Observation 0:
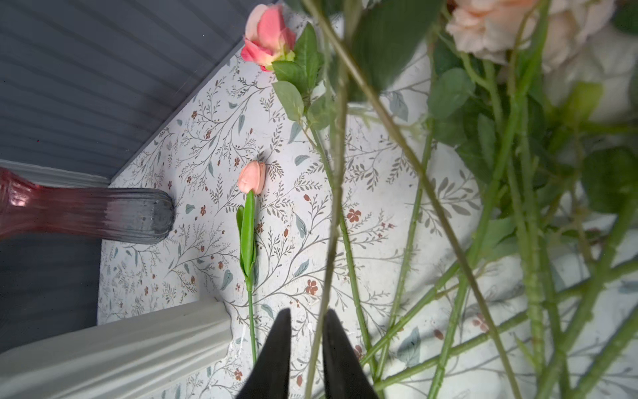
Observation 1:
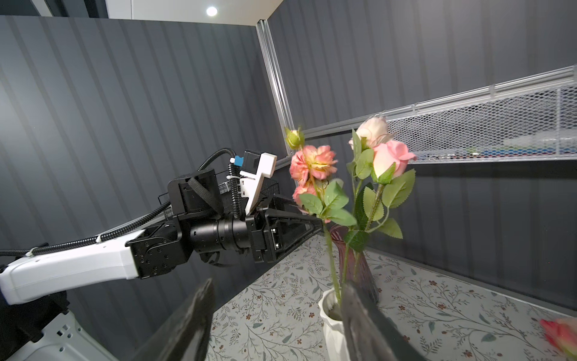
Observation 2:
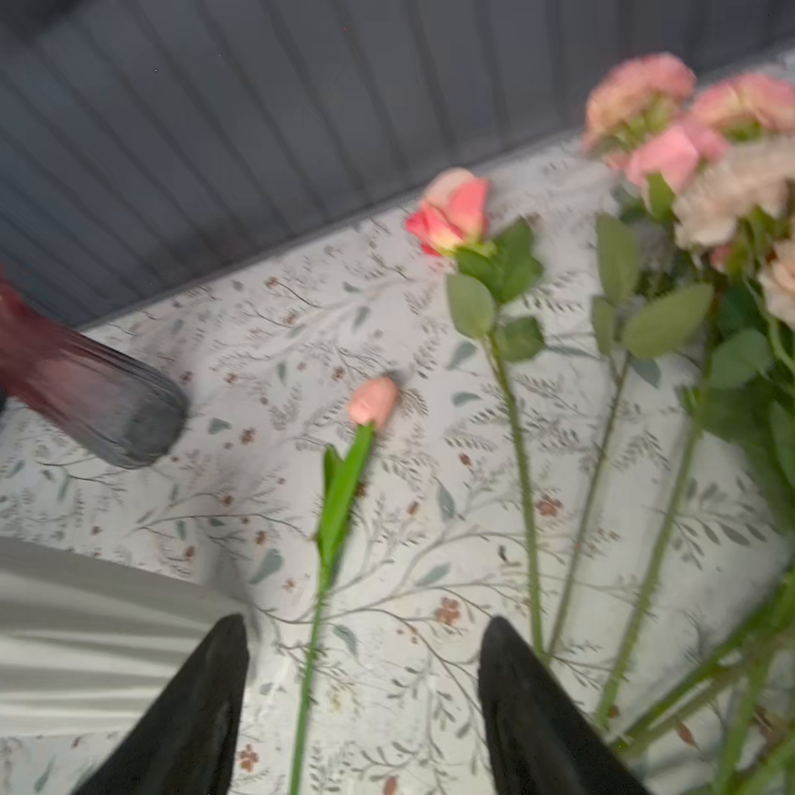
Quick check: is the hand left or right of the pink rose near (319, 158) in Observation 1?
Left
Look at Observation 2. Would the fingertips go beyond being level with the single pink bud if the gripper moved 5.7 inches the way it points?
No
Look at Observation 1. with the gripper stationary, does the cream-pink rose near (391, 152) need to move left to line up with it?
Yes
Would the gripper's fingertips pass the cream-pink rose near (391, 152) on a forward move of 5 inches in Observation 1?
No
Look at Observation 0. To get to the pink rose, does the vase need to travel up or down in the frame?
Up
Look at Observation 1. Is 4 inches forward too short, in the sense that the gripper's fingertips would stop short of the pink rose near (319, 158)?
Yes
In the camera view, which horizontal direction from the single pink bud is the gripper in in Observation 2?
Left
